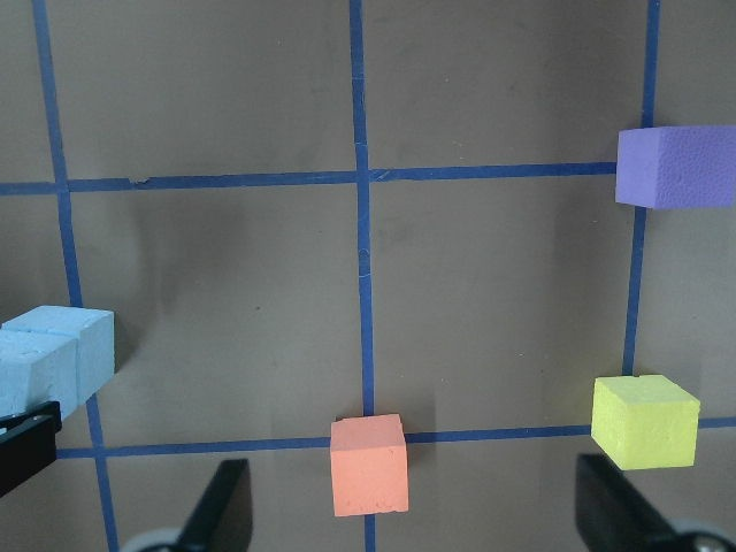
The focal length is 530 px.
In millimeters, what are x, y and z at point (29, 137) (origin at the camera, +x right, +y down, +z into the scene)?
(-275, -112, 429)

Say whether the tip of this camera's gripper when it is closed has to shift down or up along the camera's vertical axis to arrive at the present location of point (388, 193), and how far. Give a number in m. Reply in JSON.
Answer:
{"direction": "up", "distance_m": 0.127}

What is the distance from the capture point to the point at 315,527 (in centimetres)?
51.2

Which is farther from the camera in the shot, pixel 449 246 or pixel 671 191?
pixel 449 246

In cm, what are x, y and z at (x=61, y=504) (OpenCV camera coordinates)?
(-28.9, 21.4, 49.7)

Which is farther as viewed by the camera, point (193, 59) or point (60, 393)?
point (193, 59)

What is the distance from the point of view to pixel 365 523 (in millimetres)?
513

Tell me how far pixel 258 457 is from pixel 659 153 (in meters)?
0.419

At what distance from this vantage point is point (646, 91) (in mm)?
440

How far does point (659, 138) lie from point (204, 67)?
35.0cm

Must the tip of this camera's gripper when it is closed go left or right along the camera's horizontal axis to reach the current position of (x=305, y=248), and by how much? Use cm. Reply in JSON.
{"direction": "left", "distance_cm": 6.7}

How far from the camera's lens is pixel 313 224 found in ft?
1.484

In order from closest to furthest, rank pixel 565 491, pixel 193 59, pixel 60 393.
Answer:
pixel 60 393
pixel 193 59
pixel 565 491

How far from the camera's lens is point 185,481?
0.497m

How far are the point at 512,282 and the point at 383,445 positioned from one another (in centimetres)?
17.8

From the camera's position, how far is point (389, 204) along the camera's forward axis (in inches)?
17.75

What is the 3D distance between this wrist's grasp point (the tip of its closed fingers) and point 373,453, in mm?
284

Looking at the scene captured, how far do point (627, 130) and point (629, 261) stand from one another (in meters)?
0.113

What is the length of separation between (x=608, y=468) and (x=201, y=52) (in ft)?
1.353

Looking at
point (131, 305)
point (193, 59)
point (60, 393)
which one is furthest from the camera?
point (131, 305)

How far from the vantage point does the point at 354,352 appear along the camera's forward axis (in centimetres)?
47.7

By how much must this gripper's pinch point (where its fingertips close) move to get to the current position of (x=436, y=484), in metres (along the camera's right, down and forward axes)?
(0.051, 0.140, 0.347)

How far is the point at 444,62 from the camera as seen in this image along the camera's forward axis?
1.408ft

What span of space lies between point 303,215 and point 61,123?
0.205m

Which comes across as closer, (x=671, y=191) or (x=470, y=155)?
(x=671, y=191)

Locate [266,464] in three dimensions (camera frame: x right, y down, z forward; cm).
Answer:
(-9.7, 17.4, 49.6)

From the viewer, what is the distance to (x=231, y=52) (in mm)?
422
